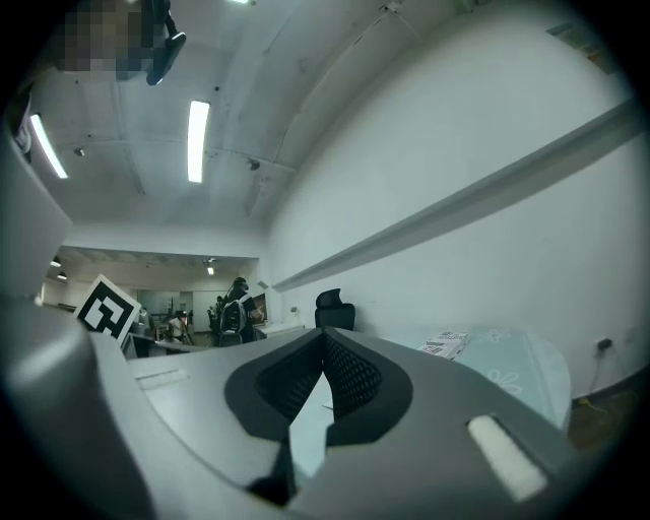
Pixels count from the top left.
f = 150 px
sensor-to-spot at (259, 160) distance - 185 centimeters.
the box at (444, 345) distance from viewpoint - 48 centimeters.
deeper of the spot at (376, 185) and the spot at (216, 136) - The spot at (216, 136).
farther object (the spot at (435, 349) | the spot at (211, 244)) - The spot at (211, 244).
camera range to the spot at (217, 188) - 231 centimeters.
